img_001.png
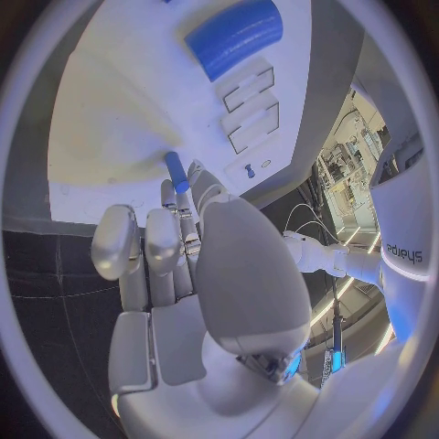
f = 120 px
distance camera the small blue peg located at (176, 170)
~0.124 m
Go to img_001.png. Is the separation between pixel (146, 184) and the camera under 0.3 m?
yep
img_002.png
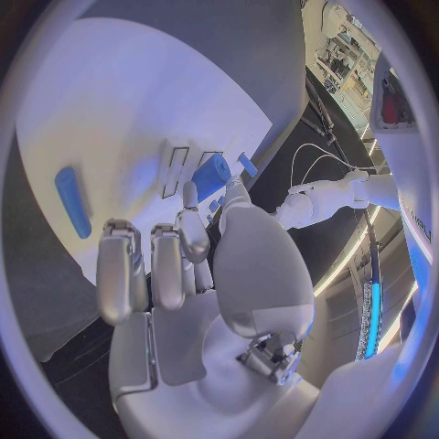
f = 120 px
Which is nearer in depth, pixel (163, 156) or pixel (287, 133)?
pixel (163, 156)
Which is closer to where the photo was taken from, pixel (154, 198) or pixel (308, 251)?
pixel (154, 198)
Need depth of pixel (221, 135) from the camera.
~0.149 m
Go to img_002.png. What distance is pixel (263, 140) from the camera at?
~0.291 m
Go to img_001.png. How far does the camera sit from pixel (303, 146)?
~0.238 m
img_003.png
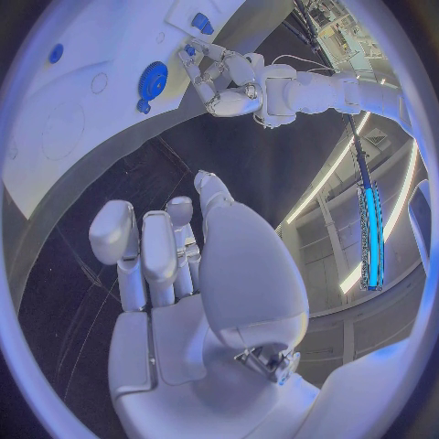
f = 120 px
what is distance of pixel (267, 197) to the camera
~0.970 m
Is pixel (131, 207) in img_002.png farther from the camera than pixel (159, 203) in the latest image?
nope
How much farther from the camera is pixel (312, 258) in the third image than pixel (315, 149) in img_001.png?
1.924 m
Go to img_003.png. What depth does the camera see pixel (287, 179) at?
~0.869 m
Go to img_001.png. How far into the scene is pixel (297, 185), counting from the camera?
~0.607 m
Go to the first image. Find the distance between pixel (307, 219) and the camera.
~0.626 m
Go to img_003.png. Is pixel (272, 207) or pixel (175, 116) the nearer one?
pixel (175, 116)
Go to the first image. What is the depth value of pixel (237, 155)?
~0.189 m
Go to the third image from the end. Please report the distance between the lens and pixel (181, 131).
~0.119 m
